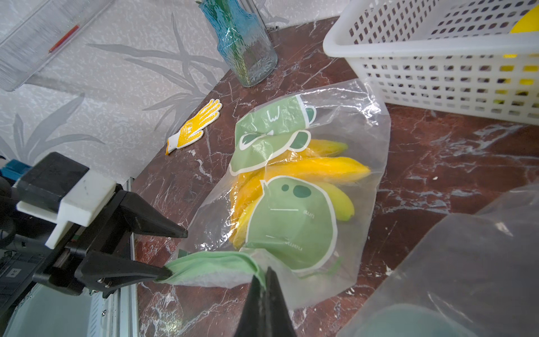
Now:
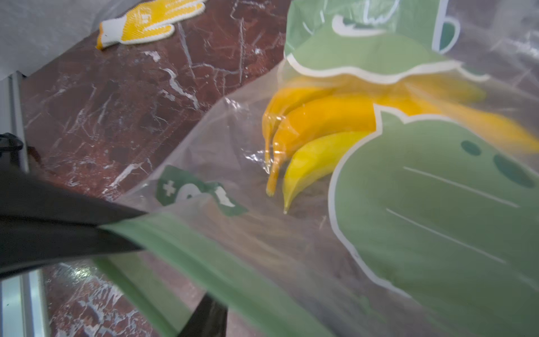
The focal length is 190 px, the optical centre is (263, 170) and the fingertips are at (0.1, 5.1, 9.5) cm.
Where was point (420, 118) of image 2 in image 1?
[270, 181]
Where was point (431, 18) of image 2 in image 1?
[298, 109]
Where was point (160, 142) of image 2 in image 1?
[192, 207]
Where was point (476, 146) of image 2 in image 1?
[288, 185]
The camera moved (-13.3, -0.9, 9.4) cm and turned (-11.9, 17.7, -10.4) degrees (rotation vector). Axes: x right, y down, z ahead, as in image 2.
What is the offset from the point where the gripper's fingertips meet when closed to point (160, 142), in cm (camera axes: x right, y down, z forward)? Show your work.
In image 1: (192, 207)
Lens distortion: small
Corrected for the turn = (192, 207) rotated by (11.9, -17.7, 10.4) degrees = (112, 148)
Shift in x = 112 - 160 = -48 px
Pixels from centre = 112 - 263 = -151 px
Depth = (focal length * move right - pixels from centre * move ahead) / shift = (190 * (-13.3) - (-151) * 9.4) / (-48) = (-2527 - (-1419.4)) / (-48) = -1107.6 / (-48) = 23.1 cm
Right of the camera: about -12.5 cm
Down from the camera: about -3.2 cm
Offset = (right, down, depth) - fingertips = (-12.5, -3.2, 23.1) - (0.1, 5.1, 9.5) = (-12.6, -8.3, 13.6) cm
Would the fingertips close on that exact spot? no
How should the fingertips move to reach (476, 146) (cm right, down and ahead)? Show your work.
In image 1: (288, 185)
Lens distortion: small
Corrected for the turn = (288, 185) rotated by (11.9, -17.7, 10.4) degrees = (229, 144)
Shift in x = 229 - 476 = -247 px
Pixels from centre = 229 - 263 = -34 px
Depth = (focal length * move right - pixels from centre * move ahead) / shift = (190 * (-13.3) - (-34) * 9.4) / (-247) = (-2527 - (-319.6)) / (-247) = -2207.4 / (-247) = 8.9 cm
Right of the camera = (x - centre x) * depth / focal length = (476 - 263) * 8.9 / 190 = 10.0 cm
Down from the camera = (y - centre y) * depth / focal length = (146 - 170) * 8.9 / 190 = -1.1 cm
Offset = (right, down, depth) - fingertips = (10.0, -1.1, 8.9) - (0.1, 5.1, 9.5) = (9.9, -6.2, -0.6) cm
Would the fingertips close on that exact spot? no
